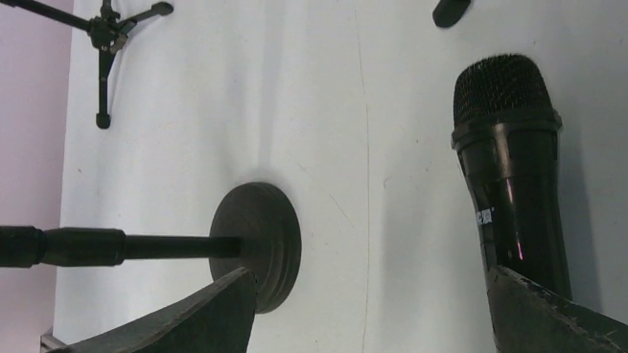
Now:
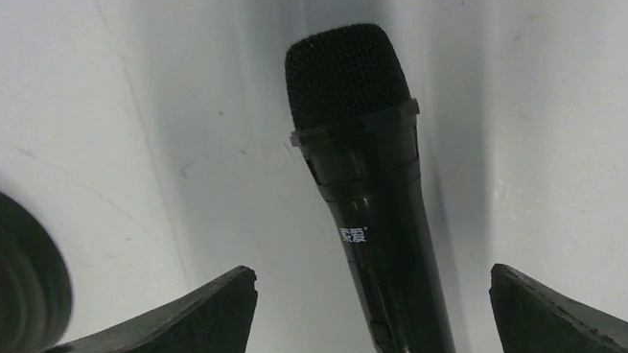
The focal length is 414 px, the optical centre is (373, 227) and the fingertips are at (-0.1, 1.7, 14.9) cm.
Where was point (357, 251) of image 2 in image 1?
[487, 233]
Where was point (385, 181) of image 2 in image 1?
[514, 170]
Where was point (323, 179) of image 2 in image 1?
[467, 171]
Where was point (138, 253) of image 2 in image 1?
[343, 243]
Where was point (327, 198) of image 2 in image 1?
[469, 187]
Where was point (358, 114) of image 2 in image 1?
[493, 112]
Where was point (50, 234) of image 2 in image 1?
[299, 224]
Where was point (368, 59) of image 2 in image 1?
[510, 78]
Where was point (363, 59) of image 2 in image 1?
[506, 78]
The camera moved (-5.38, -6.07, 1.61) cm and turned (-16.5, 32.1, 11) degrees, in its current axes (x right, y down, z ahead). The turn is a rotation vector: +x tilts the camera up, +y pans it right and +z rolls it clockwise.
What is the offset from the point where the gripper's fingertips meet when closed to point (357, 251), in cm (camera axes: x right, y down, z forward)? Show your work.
Same point in image 1: (487, 233)
Lens distortion: small
Corrected for the turn = (487, 233) rotated by (16.5, -32.1, -11) degrees = (235, 108)
Shift in y = 108 − 251 = -143 px
Pixels from centre = 108 − 227 = -119 px
Depth = (focal length × move down − pixels from centre × move ahead) ÷ shift = (414 × (-6.07) − (-119) × 1.61) ÷ (-143) = (-2512.98 − (-191.59)) ÷ (-143) = -2321.39 ÷ (-143) = 16.2 cm
Right of the camera = (x − centre x) × depth ÷ focal length = (357 − 373) × 16.2 ÷ 414 = -0.6 cm
Down from the camera = (y − centre y) × depth ÷ focal length = (251 − 227) × 16.2 ÷ 414 = 0.9 cm
From the fingertips = (right, down, depth) − fingertips = (-0.6, 0.9, 16.2) − (-0.1, 1.7, 14.9) = (-0.5, -0.8, 1.3) cm
If I closed now, would that point be between the fingertips? maybe
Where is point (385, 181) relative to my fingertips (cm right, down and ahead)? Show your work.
Same point in image 1: (514, 170)
Lens distortion: small
Corrected for the turn = (514, 170) rotated by (16.5, -32.1, -11) degrees = (250, 35)
Shift in y = 35 − 181 = -146 px
Pixels from centre = 35 − 227 = -192 px
Depth = (focal length × move down − pixels from centre × move ahead) ÷ shift = (414 × (-6.07) − (-192) × 1.61) ÷ (-146) = (-2512.98 − (-309.12)) ÷ (-146) = -2203.86 ÷ (-146) = 15.1 cm
Right of the camera = (x − centre x) × depth ÷ focal length = (385 − 373) × 15.1 ÷ 414 = 0.4 cm
Down from the camera = (y − centre y) × depth ÷ focal length = (181 − 227) × 15.1 ÷ 414 = -1.7 cm
From the fingertips = (right, down, depth) − fingertips = (0.4, -1.7, 15.1) − (-0.1, 1.7, 14.9) = (0.5, -3.4, 0.2) cm
If I closed now, would that point be between the fingertips? no
